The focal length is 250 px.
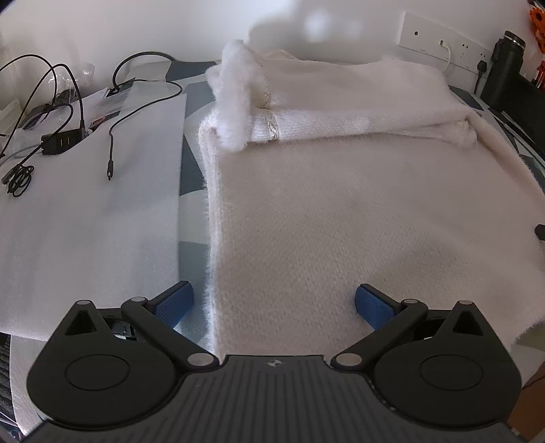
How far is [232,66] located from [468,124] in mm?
308

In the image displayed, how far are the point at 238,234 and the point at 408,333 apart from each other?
12.5 centimetres

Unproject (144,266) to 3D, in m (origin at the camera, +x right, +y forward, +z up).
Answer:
(-0.094, 0.167, -0.032)

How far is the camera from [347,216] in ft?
0.608

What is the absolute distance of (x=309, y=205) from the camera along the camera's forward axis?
19.0cm

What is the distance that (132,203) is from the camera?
203 millimetres

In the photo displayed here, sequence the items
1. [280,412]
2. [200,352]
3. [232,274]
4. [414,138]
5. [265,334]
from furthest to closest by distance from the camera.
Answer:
[414,138] → [232,274] → [265,334] → [200,352] → [280,412]

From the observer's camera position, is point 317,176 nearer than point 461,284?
No

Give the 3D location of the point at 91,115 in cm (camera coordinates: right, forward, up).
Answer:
(-31.2, 32.2, 18.5)

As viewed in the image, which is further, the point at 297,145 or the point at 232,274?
the point at 297,145

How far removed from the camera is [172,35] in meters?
0.365

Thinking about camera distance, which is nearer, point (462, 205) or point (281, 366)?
point (281, 366)

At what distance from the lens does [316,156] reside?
22.4 centimetres

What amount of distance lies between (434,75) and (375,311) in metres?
0.423

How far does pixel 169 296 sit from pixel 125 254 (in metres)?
0.089

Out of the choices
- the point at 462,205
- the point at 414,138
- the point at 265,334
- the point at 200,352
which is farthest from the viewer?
the point at 414,138

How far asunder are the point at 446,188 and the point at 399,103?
12.4 cm

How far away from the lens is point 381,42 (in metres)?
0.412

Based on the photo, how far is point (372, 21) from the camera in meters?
0.375

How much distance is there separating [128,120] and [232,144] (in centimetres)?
21.0

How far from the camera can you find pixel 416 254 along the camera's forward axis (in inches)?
6.50

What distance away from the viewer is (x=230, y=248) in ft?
0.541

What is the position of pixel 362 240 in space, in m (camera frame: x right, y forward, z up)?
(0.064, 0.173, -0.012)
